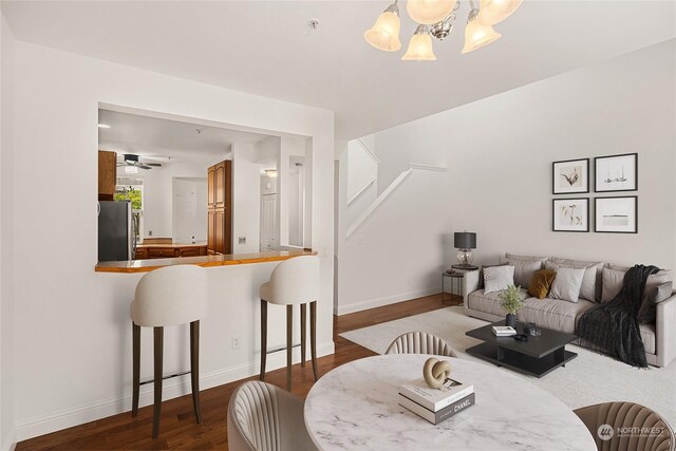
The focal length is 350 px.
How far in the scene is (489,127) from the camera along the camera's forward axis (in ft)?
19.2

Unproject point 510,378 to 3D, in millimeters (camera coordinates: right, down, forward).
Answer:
(766, 679, 1548)

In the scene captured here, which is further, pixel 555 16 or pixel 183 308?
pixel 183 308

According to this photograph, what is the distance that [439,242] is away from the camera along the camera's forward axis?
6578mm

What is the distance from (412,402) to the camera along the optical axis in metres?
1.26

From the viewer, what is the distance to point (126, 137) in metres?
4.68

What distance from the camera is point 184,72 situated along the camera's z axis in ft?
8.75

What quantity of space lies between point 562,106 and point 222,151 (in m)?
5.07

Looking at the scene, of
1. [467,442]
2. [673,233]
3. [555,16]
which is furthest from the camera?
[673,233]

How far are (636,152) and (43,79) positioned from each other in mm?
5871

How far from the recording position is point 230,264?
2.86 meters

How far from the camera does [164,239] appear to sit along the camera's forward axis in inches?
285

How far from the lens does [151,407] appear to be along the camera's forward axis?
8.75 ft

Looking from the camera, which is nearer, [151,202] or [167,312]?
[167,312]

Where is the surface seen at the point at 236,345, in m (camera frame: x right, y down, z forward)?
(-0.91, 1.08, 3.13)

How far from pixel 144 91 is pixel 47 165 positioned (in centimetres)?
83

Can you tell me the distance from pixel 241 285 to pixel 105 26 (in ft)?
6.87

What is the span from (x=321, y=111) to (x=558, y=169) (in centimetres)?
359

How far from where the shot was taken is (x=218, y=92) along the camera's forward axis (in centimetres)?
295

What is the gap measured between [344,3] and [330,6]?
0.08 meters

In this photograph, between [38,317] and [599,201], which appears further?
[599,201]

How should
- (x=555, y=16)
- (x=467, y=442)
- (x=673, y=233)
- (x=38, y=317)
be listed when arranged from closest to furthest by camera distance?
(x=467, y=442), (x=555, y=16), (x=38, y=317), (x=673, y=233)

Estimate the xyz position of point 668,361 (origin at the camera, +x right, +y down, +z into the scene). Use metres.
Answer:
(3.17, 1.31, 3.36)
